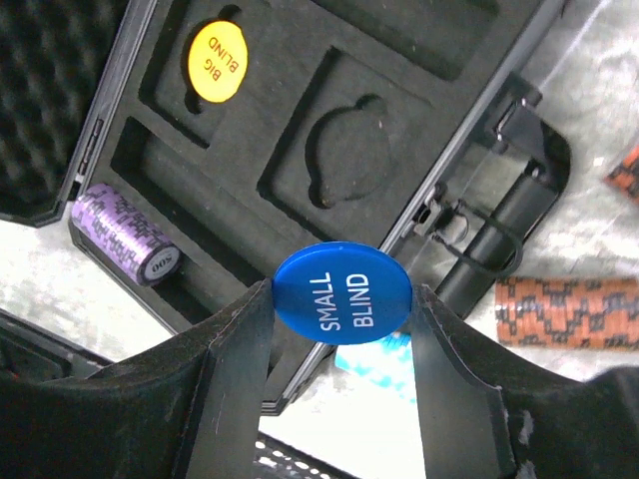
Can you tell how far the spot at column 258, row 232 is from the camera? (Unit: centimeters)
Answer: I'd say 28.4 cm.
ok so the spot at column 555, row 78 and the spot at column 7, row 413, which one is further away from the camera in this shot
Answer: The spot at column 555, row 78 is further away.
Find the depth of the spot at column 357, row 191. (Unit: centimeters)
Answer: Its depth is about 24.7 cm.
